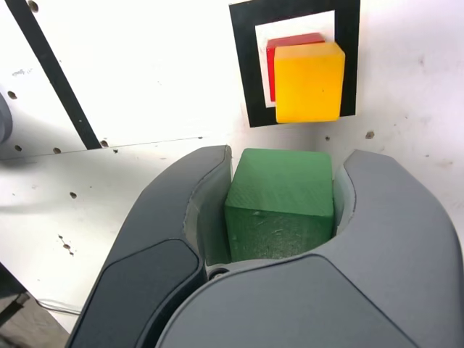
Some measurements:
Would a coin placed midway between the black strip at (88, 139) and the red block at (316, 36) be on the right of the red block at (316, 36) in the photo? no
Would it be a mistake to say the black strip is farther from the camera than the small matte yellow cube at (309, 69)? no
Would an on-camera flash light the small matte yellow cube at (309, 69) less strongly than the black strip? no
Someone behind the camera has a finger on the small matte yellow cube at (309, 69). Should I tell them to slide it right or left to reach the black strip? left
